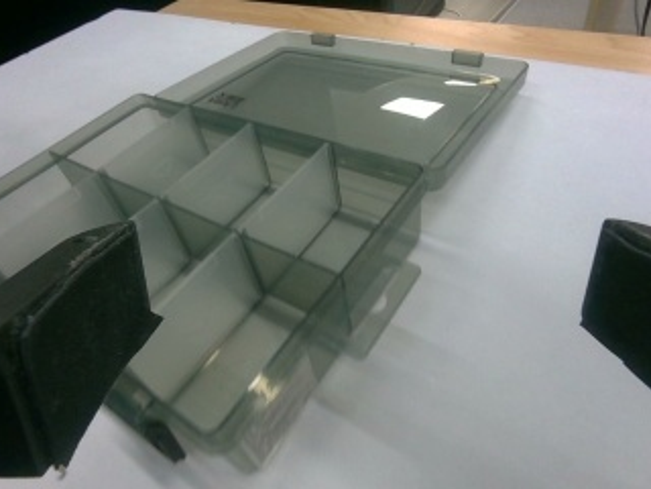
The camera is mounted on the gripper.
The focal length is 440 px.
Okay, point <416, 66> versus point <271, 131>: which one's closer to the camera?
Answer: Point <271, 131>
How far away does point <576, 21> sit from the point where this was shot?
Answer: ~181.0 centimeters
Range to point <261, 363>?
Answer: ~17.8 centimeters
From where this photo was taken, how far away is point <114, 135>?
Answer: ~26.3 centimeters
